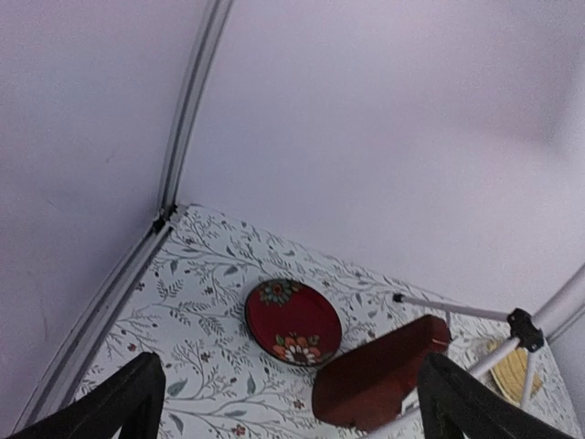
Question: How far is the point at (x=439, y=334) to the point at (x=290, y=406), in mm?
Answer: 214

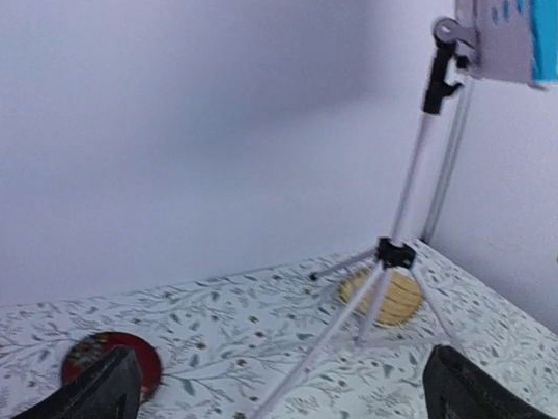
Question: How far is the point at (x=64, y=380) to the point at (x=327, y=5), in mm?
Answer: 752

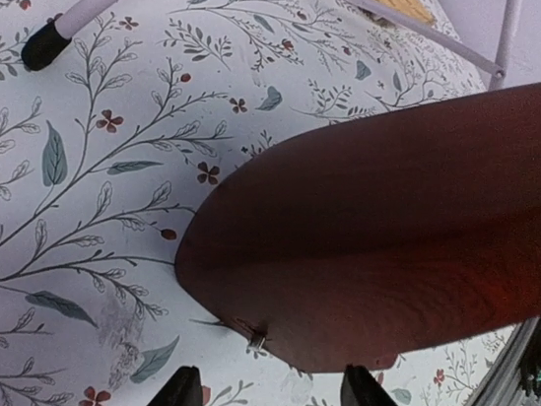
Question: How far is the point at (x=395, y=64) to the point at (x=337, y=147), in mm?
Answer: 304

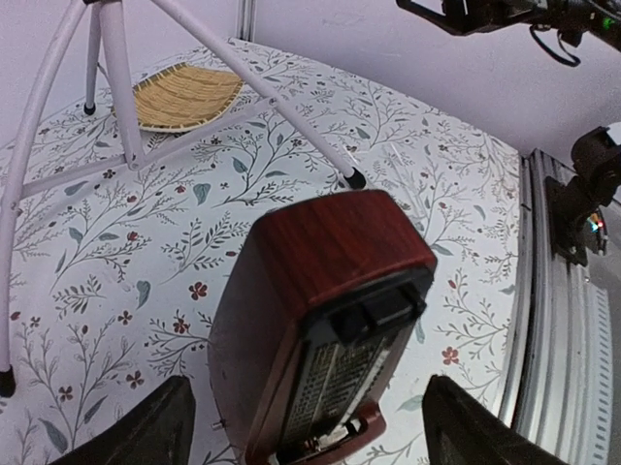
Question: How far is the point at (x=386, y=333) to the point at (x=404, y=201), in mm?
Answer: 335

